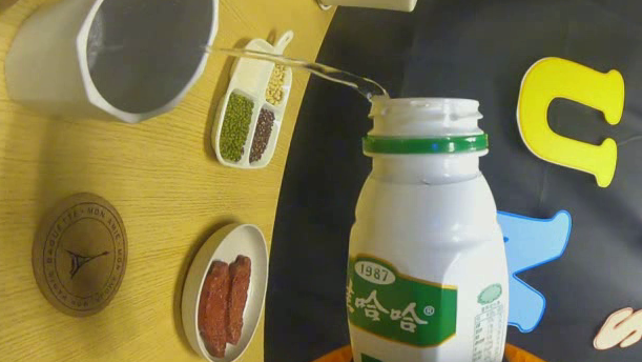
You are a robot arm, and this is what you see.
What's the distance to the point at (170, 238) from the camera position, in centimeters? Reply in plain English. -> Along the camera's viewing axis, the point at (170, 238) is 37.3 cm out.
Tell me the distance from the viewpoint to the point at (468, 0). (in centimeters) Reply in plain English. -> The point at (468, 0) is at a depth of 75.1 cm.
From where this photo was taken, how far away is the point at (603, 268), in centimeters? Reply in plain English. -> Along the camera's viewing axis, the point at (603, 268) is 68.4 cm out.
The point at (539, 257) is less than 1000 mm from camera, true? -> yes
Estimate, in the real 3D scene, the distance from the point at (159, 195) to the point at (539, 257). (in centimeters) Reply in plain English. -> The actual distance between the point at (159, 195) and the point at (539, 257) is close to 84.0 cm.
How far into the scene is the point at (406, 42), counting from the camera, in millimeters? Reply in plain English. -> Measured from the camera, the point at (406, 42) is 779 mm away.
